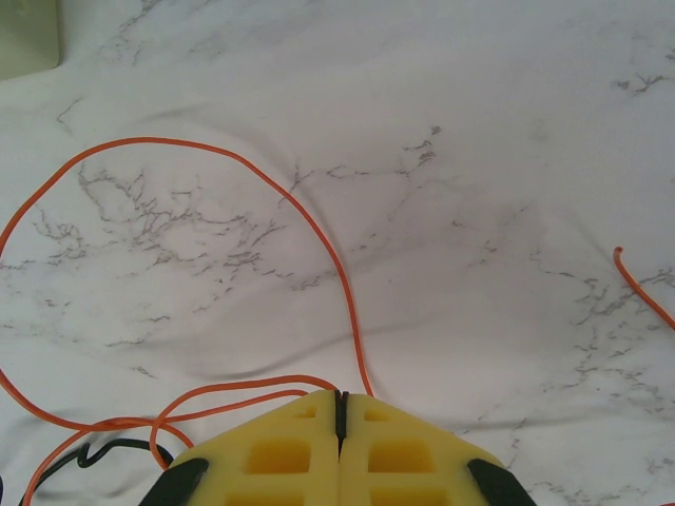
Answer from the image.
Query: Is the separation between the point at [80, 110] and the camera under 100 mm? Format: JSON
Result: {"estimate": false}
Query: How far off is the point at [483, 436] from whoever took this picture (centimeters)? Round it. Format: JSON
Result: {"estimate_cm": 14}
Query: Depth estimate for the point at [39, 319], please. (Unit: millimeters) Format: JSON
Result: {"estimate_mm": 170}
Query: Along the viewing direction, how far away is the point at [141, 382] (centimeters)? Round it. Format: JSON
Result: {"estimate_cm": 16}
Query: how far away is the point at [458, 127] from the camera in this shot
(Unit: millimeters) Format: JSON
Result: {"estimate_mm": 153}
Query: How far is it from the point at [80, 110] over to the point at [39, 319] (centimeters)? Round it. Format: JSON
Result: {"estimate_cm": 9}
